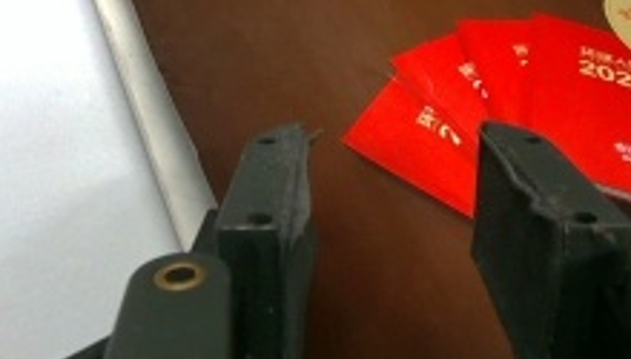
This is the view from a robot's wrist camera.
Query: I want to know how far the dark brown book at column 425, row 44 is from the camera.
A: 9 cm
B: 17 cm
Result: B: 17 cm
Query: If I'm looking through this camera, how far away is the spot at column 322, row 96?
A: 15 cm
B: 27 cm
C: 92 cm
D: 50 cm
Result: A: 15 cm
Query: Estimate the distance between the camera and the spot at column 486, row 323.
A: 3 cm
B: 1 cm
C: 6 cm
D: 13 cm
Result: D: 13 cm
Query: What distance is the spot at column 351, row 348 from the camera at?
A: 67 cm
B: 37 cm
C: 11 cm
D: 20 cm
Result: C: 11 cm
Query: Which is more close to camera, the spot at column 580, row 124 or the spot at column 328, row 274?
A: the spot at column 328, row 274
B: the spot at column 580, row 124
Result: A: the spot at column 328, row 274
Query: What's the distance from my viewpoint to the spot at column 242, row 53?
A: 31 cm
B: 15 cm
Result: B: 15 cm
